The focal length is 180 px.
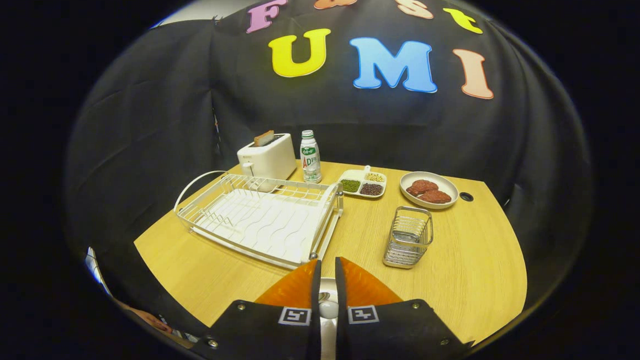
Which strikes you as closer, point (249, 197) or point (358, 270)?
point (358, 270)

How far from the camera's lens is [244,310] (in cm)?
5.8

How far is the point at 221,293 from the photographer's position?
0.782 ft

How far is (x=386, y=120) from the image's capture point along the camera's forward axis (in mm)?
674

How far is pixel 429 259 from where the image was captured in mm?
282

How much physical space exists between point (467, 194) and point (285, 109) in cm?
85.4

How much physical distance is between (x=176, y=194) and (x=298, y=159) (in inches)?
27.12

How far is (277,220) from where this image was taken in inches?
17.60

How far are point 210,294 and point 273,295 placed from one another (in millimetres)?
303

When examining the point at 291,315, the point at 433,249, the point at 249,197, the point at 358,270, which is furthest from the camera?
the point at 249,197

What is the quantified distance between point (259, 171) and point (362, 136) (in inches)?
18.02

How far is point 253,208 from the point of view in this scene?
1.630 feet

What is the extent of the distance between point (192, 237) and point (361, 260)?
17.65 inches

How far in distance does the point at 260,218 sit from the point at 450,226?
50.3cm

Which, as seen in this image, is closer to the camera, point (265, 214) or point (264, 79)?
point (265, 214)

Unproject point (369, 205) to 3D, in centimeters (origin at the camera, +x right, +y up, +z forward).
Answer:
(13.9, -8.2, 49.0)

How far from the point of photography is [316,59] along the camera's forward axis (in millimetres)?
615

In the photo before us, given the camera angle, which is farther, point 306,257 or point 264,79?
point 264,79

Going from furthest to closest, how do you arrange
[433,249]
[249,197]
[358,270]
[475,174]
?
[475,174] → [249,197] → [433,249] → [358,270]

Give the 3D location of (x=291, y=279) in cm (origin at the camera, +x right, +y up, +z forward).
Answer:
(-2.0, -7.4, 10.1)

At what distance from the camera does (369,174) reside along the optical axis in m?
0.634

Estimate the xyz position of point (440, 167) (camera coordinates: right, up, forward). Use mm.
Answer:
(538, 75, 683)

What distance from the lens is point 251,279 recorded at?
0.918ft
